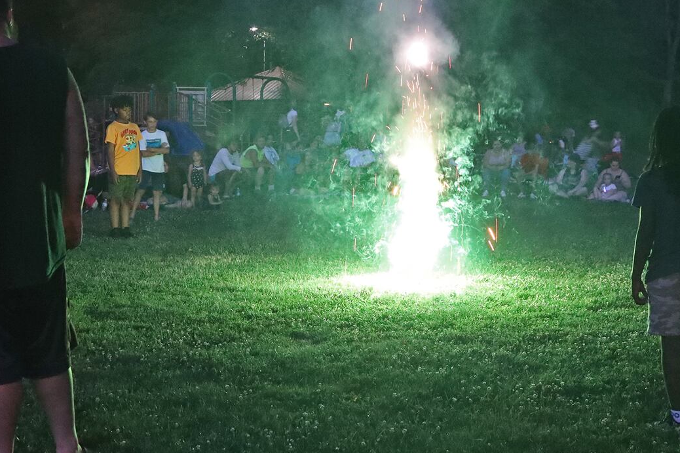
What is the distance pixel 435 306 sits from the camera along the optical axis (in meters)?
8.87

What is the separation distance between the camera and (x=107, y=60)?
3301 centimetres

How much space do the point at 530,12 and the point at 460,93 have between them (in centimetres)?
1036

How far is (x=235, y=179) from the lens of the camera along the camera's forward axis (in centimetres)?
2128

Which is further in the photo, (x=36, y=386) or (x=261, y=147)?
(x=261, y=147)

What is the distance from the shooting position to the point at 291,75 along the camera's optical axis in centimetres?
3227

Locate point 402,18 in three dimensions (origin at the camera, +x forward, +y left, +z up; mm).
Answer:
(19034, -1242, 4134)

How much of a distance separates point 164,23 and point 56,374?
2956 centimetres

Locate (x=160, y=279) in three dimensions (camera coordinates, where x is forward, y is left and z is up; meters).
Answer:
(10.26, 1.90, -0.56)

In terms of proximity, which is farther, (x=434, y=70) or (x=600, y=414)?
(x=434, y=70)

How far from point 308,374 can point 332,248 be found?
6.26 m

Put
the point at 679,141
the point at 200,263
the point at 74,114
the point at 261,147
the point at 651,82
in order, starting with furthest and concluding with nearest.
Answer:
the point at 651,82
the point at 261,147
the point at 200,263
the point at 679,141
the point at 74,114

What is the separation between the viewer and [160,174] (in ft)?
53.1

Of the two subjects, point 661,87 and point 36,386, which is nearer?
point 36,386

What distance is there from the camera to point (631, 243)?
1378 centimetres

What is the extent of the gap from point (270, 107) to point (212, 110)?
1.87 metres

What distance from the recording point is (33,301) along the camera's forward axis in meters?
4.21

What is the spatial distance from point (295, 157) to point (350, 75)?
640cm

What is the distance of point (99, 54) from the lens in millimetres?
33550

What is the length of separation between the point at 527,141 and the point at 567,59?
801 centimetres

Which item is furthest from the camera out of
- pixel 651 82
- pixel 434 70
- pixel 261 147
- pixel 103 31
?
pixel 651 82

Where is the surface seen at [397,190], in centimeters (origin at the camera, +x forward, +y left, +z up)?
(1121, -67, 42)

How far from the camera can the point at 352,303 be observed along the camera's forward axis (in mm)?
8908
